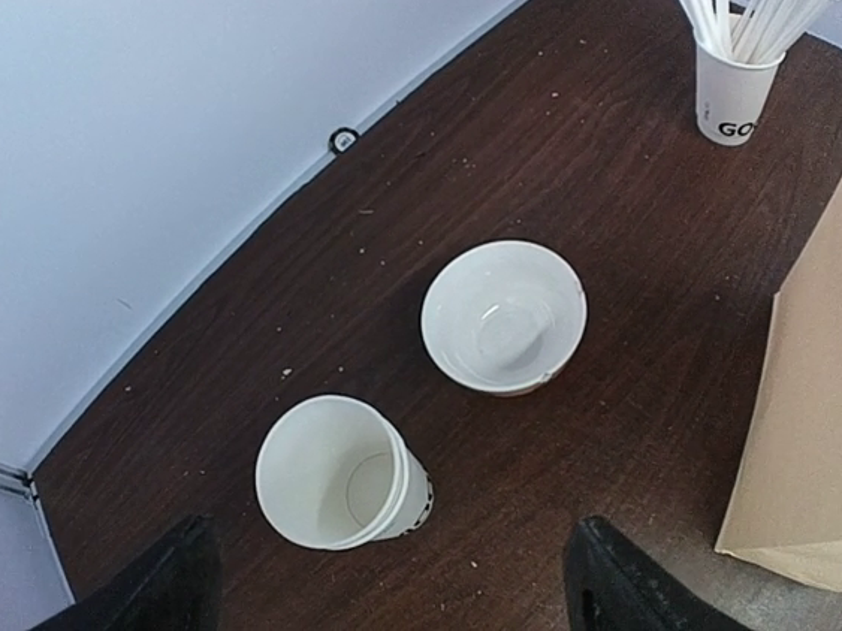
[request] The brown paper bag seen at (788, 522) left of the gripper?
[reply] No.
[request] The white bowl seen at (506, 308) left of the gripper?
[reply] No.
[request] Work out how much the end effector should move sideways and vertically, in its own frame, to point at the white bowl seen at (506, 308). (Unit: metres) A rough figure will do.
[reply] Right: 0.09 metres / down: 0.09 metres.
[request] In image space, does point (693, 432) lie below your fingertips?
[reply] No.
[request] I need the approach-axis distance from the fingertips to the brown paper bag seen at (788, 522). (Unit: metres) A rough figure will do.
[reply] 0.05 metres.
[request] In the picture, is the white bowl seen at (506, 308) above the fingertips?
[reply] Yes.
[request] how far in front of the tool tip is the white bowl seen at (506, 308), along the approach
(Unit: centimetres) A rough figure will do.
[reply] 29 centimetres.
